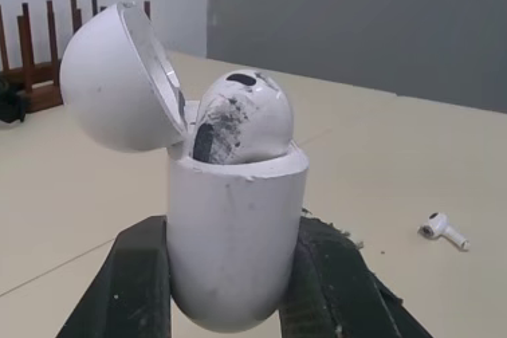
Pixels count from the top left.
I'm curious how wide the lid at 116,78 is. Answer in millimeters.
Something like 16 millimeters.
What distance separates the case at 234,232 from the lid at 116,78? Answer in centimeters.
The distance is about 3 centimeters.
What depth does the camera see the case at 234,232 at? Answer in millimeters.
73 millimeters.
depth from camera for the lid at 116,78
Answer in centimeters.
Somewhere near 7 centimeters.
